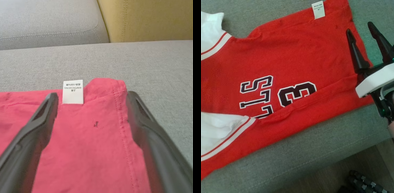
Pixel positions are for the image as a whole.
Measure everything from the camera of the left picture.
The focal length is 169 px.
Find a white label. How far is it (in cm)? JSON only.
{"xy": [72, 91], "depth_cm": 21.3}
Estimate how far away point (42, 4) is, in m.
0.66
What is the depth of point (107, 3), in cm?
58.3
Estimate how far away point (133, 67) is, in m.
0.28
